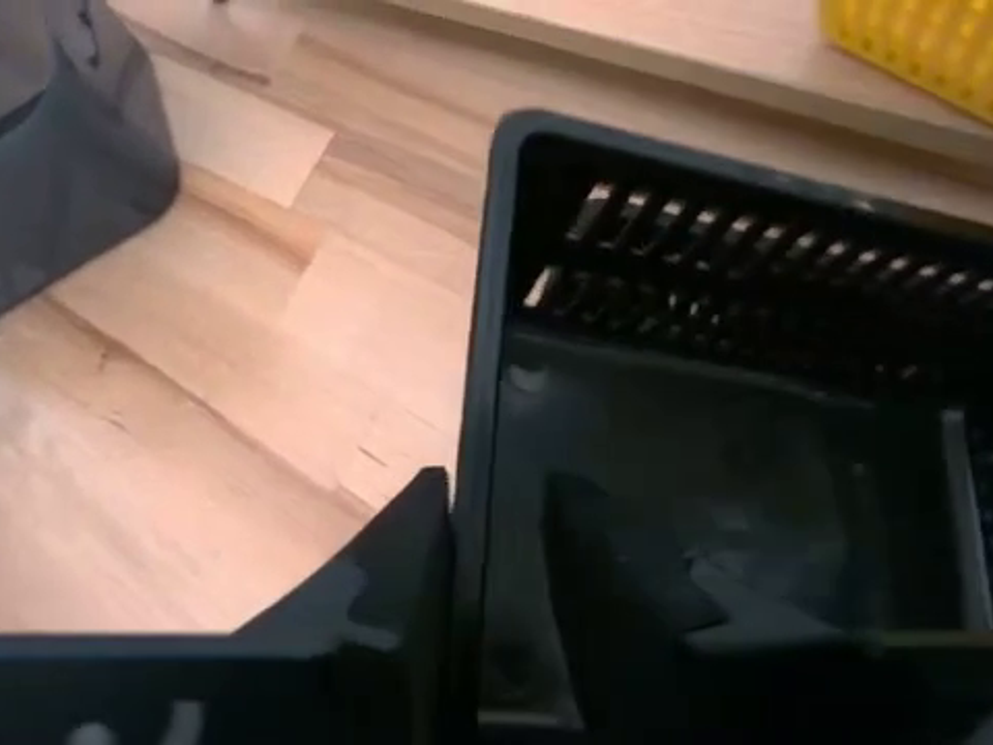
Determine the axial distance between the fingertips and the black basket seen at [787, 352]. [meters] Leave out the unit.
0.067
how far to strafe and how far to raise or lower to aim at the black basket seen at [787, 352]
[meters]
right by 0.078 and up by 0.001
